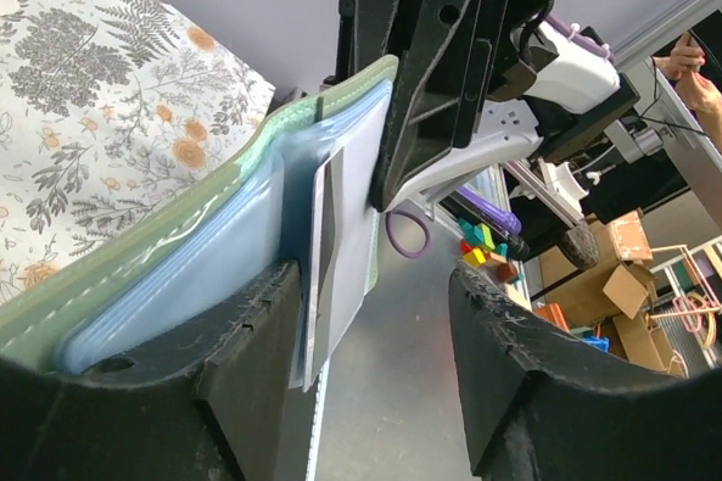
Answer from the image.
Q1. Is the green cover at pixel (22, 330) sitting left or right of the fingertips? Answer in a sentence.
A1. Horizontally, the green cover is offset from the gripper to the left.

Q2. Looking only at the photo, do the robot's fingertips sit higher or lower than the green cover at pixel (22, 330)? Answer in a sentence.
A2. In the photo, the robot's fingertips appear higher than the green cover at pixel (22, 330).

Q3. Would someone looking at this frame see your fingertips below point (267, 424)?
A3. No.

